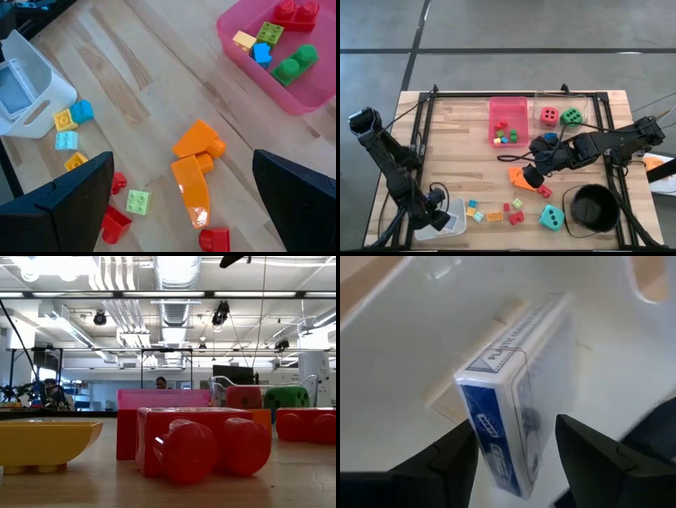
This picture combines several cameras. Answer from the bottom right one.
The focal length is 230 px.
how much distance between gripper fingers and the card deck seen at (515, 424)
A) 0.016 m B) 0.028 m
B
